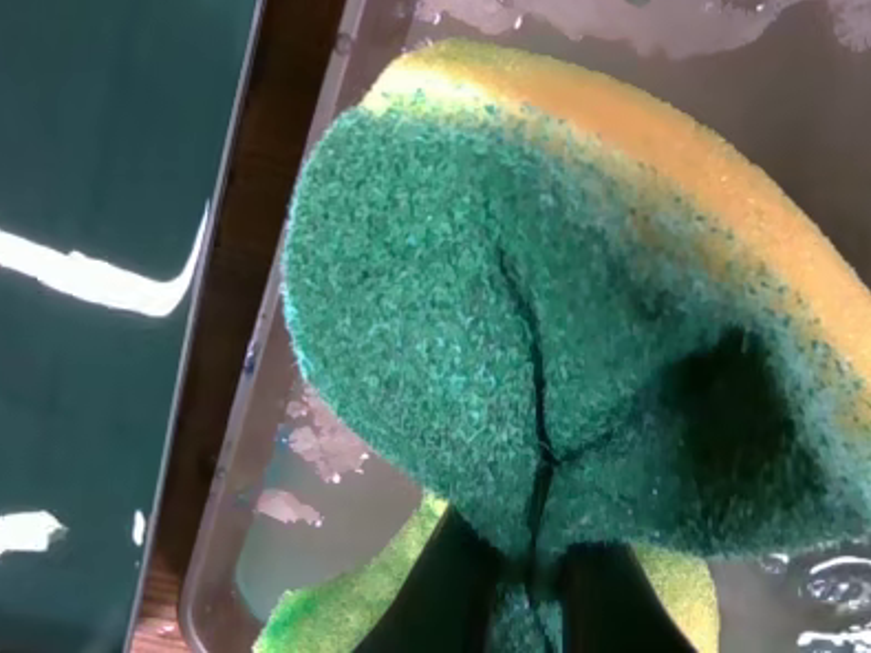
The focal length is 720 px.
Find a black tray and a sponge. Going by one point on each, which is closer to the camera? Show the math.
Black tray: pixel (27, 190), depth ~ 16.7 cm
Sponge: pixel (576, 345), depth ~ 7.3 cm
Depths: 7.3 < 16.7
Closer: sponge
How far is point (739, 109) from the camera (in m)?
0.171
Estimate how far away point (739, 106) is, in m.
0.171
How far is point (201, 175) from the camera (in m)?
0.169
